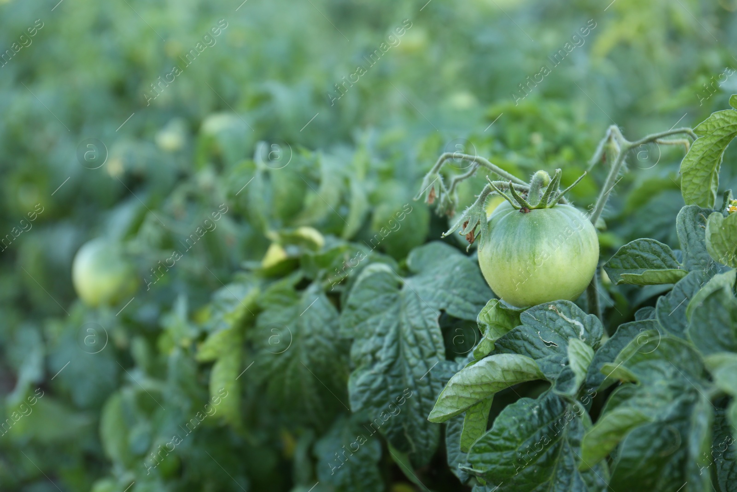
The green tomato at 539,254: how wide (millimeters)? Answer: I'd put it at 57 millimeters.
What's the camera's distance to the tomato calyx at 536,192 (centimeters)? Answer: I'd say 37.8 centimeters.
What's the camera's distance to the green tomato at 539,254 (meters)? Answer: Its depth is about 0.364 meters.
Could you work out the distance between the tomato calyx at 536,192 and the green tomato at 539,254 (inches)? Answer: Straight line: 1.3 inches.
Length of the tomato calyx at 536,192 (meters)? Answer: close to 0.042 meters
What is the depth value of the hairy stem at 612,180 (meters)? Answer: Somewhere near 0.404 meters.
